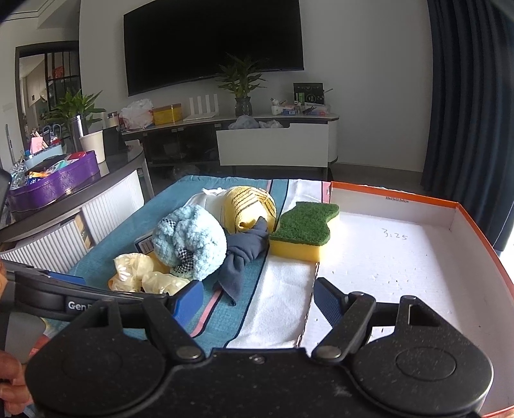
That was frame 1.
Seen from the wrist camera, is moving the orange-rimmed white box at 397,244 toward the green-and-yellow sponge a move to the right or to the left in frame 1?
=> left
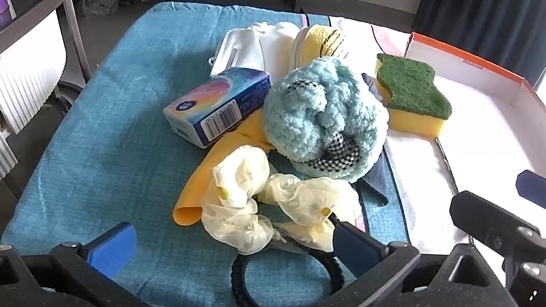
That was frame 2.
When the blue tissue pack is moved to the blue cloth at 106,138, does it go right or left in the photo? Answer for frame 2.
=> left
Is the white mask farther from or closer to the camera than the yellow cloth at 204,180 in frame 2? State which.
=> farther
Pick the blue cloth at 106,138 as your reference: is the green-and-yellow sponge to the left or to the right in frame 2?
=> right
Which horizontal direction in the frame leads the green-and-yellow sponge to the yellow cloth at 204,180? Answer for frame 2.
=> left
